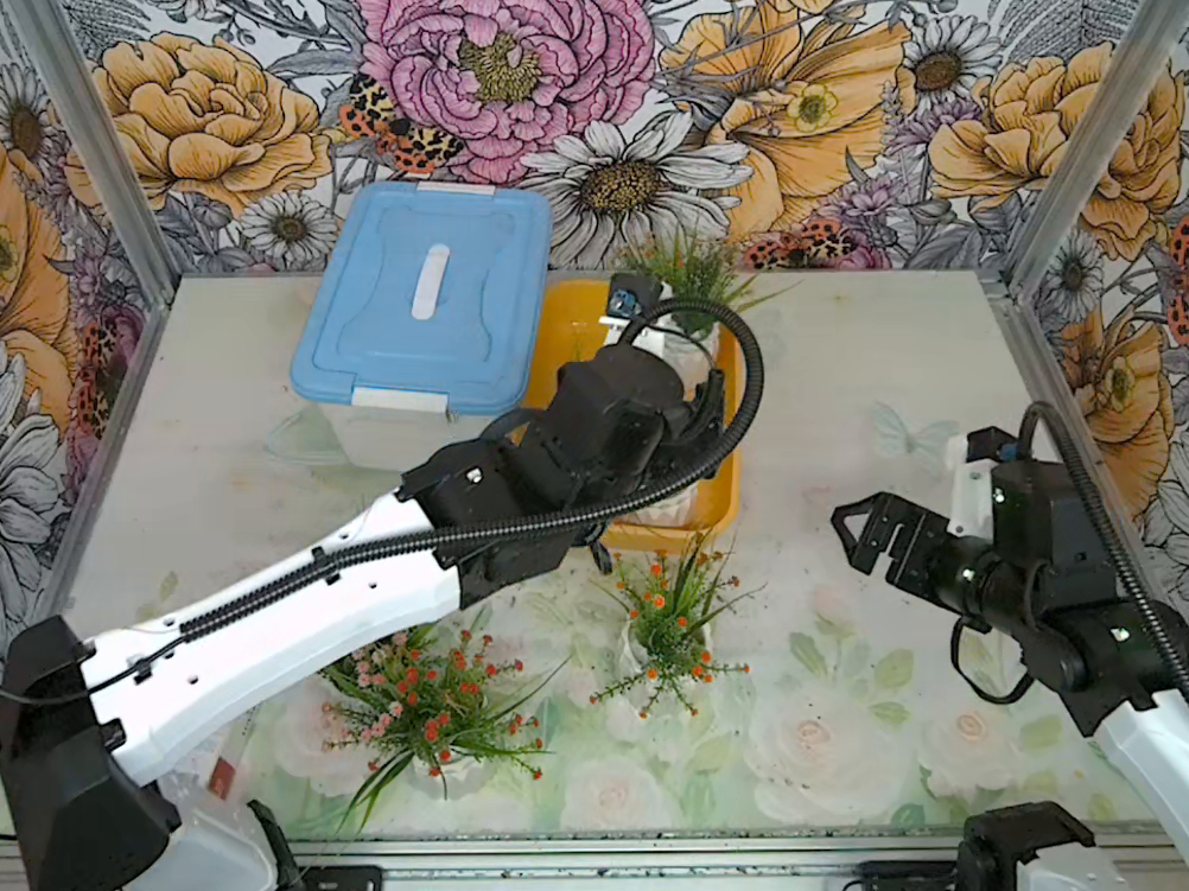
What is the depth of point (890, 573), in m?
0.699
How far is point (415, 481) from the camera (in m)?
0.511
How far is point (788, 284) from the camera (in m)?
1.043
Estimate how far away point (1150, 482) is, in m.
1.024
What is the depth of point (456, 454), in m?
0.543
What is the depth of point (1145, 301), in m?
1.031
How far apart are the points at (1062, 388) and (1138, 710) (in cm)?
77.1
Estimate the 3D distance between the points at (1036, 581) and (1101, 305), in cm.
67.6
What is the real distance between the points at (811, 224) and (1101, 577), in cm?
71.9
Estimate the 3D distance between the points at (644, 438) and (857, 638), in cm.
53.1
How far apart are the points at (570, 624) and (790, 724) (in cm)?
23.3
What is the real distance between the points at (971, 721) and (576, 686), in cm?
37.8
